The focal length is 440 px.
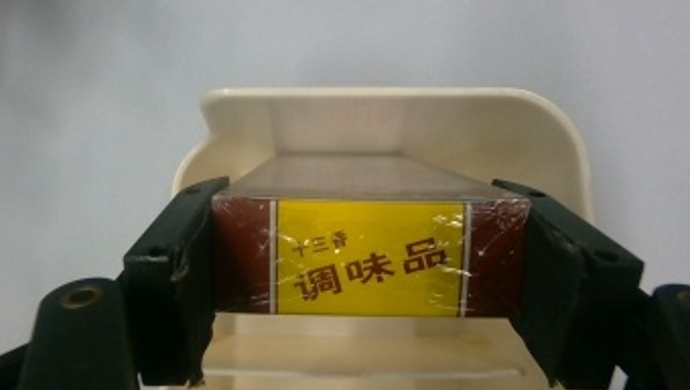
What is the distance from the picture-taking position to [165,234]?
72 mm

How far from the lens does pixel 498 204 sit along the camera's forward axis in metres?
0.083

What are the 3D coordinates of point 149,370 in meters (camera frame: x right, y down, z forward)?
(-0.033, 0.029, 0.072)

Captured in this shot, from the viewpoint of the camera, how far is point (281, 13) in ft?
0.800

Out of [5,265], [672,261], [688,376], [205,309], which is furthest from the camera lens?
[672,261]

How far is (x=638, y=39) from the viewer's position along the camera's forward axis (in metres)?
0.253

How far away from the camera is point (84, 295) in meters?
0.066

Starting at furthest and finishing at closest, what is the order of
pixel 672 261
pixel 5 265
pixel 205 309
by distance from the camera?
pixel 672 261 → pixel 5 265 → pixel 205 309

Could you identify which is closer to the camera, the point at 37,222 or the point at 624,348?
the point at 624,348

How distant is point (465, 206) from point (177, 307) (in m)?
0.052

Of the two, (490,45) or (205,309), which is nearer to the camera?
(205,309)

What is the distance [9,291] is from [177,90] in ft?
0.443

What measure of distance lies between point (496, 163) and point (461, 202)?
0.098 meters

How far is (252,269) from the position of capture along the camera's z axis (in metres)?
0.082

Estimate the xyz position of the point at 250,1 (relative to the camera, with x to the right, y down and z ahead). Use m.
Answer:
(-0.053, -0.109, 0.244)

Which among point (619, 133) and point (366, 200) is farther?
point (619, 133)

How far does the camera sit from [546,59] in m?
0.249

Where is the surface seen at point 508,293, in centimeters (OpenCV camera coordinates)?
(3.1, 1.9, 8.7)

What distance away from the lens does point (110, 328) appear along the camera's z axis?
0.059 m

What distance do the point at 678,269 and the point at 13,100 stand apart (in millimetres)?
362

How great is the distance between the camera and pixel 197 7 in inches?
9.51

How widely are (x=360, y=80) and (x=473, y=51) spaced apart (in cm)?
6.5

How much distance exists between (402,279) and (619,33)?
24.5cm
